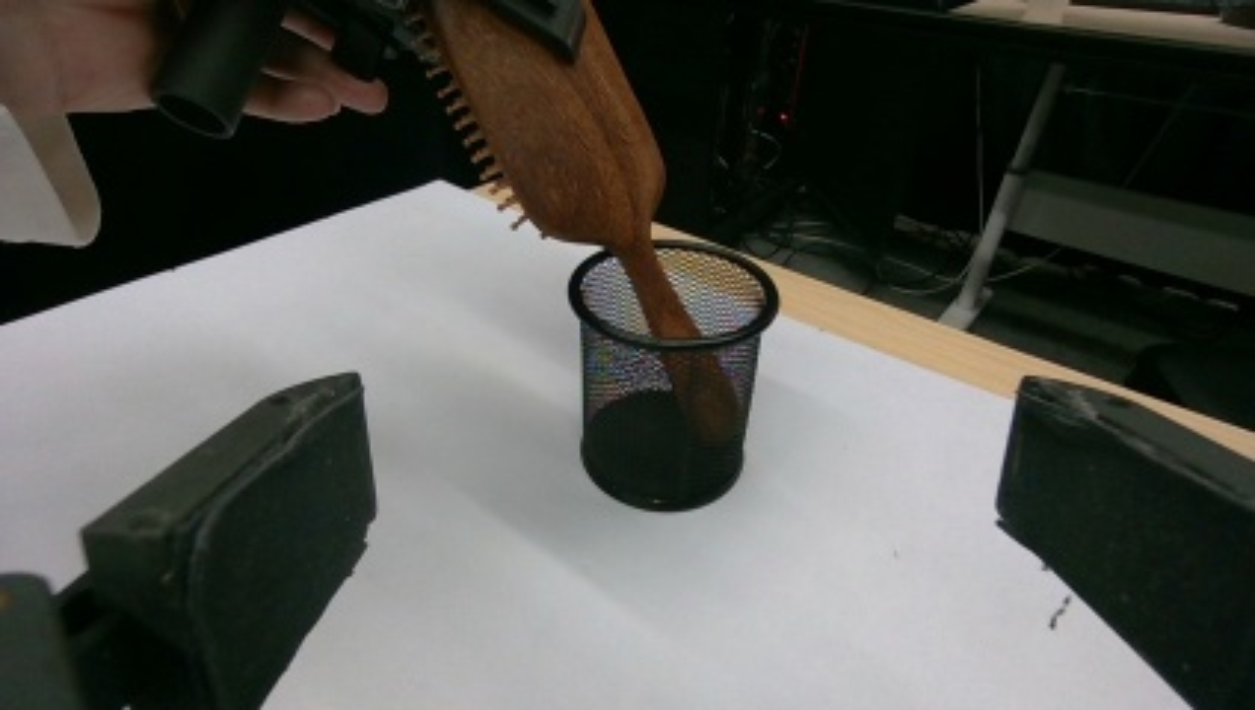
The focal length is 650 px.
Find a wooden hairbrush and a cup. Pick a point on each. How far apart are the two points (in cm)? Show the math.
Wooden hairbrush: pixel (546, 110), depth ≈ 25.4 cm
Cup: pixel (661, 468), depth ≈ 29.1 cm
Offset across the image ≈ 15.5 cm
Depth offset = 29.1 - 25.4 = 3.7 cm
Total distance = sqrt(offset across the image^2 + depth offset^2) = sqrt(15.5^2 + 3.7^2) = 15.9 cm
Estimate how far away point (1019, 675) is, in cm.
23.9
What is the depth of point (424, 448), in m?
0.330
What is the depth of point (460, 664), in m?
0.239
